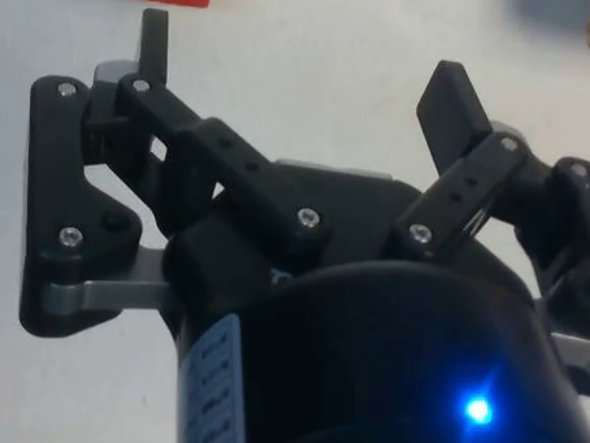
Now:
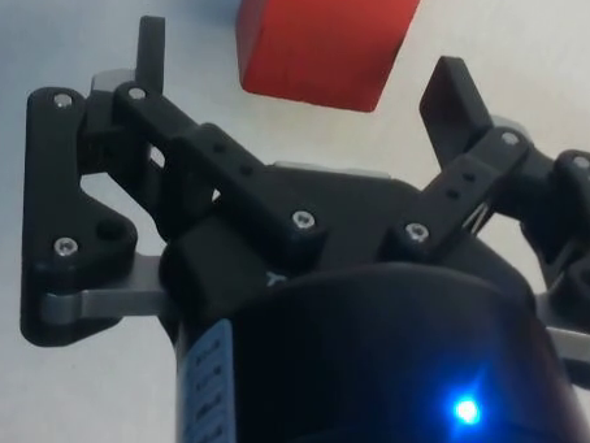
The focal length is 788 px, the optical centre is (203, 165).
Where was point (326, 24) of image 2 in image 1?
out of view
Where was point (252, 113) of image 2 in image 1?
[130, 34]
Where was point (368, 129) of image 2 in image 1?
[223, 43]
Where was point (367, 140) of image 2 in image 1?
[224, 53]
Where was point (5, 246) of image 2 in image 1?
out of view
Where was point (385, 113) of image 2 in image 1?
[234, 28]
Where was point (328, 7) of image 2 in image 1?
out of view
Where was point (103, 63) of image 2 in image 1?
out of view
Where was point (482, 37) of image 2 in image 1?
out of view
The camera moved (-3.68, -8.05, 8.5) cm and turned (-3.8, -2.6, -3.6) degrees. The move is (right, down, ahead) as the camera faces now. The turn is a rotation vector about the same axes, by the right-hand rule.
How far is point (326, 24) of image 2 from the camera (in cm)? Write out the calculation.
In image 1: out of view, so can't triangulate
Depth: about 26.1 cm
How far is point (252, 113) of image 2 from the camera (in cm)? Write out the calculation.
In image 1: (130, 34)
Lens distortion: small
Without the rotation = (130, 34) rotated by (3.8, 2.6, 3.6) degrees = (175, -23)
Parallax in y = -23 - 113 = -136 px
Pixels from centre = -23 - 165 = -188 px
Depth = (focal length * move down - pixels from centre * move ahead) / parallax = (788 * (-8.05) - (-188) * 8.5) / (-136) = (-6343.4 - (-1598)) / (-136) = -4745.4 / (-136) = 34.9 cm
